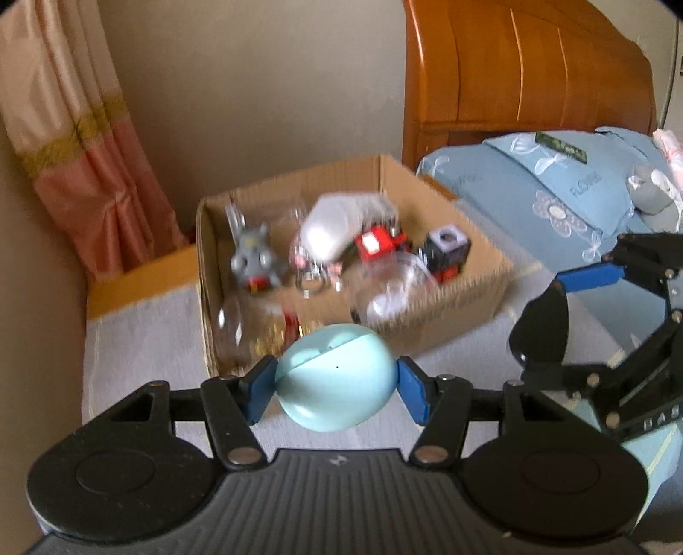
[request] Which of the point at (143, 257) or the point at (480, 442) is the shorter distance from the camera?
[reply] The point at (480, 442)
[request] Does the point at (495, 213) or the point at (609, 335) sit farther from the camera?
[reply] The point at (495, 213)
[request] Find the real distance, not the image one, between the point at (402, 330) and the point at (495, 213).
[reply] 49 cm
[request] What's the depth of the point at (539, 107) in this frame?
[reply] 76 cm
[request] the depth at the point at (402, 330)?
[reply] 22 cm
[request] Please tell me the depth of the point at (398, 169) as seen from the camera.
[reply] 38 cm
